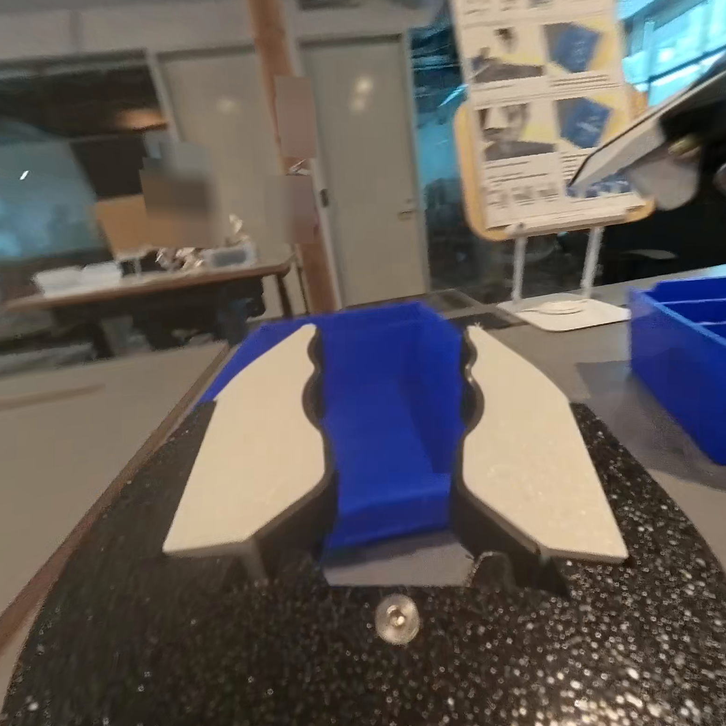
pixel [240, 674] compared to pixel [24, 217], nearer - Pixel [240, 674]
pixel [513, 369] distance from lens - 0.10 metres
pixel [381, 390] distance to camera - 0.48 metres
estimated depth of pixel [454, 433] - 0.34 metres
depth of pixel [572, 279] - 3.44 metres
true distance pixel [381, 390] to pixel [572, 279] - 3.66 metres
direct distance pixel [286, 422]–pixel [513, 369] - 0.06 metres
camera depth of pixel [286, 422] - 0.09 metres
